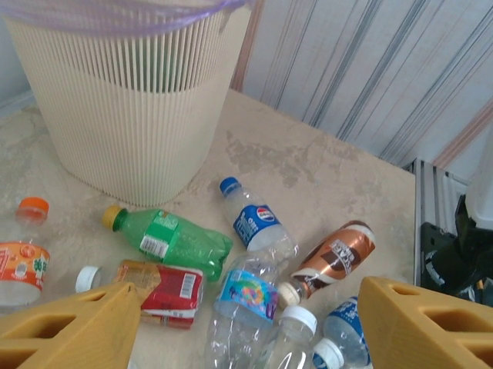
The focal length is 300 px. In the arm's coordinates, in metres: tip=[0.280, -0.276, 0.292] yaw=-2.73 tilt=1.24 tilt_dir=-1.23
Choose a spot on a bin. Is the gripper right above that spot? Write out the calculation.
Bin: at (129, 84)
Going straight down, the gripper lands: below the image
Gap right in the image ≈ -0.098 m
Gap up in the image ≈ 0.217 m
Image right, in the arm's axes = (cos(yaw), sin(yaw)) = (cos(-2.73), sin(-2.73)) = (-0.916, -0.400)
Image up, in the arm's axes = (-sin(yaw), cos(yaw)) = (0.400, -0.916)
Move = gap right × image right + gap up × image up = -0.098 × (-0.916, -0.400) + 0.217 × (0.400, -0.916) = (0.177, -0.160) m
Target = tip + move = (0.280, -0.276) + (0.177, -0.160) = (0.457, -0.436) m
Distance to move = √(0.177² + (-0.160)²) = 0.239 m
Lined up (within 0.02 m)? 0.239 ≥ 0.02, so no
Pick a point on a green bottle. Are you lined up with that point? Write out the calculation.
Green bottle: at (170, 240)
Going straight down, the gripper lands: below the image
Gap right in the image ≈ -0.041 m
Gap up in the image ≈ 0.153 m
Image right, in the arm's axes = (cos(yaw), sin(yaw)) = (cos(-2.73), sin(-2.73)) = (-0.916, -0.400)
Image up, in the arm's axes = (-sin(yaw), cos(yaw)) = (0.400, -0.916)
Move = gap right × image right + gap up × image up = -0.041 × (-0.916, -0.400) + 0.153 × (0.400, -0.916) = (0.099, -0.124) m
Target = tip + move = (0.280, -0.276) + (0.099, -0.124) = (0.379, -0.400) m
Distance to move = √(0.099² + (-0.124)²) = 0.159 m
Lined up (within 0.02 m)? 0.159 ≥ 0.02, so no
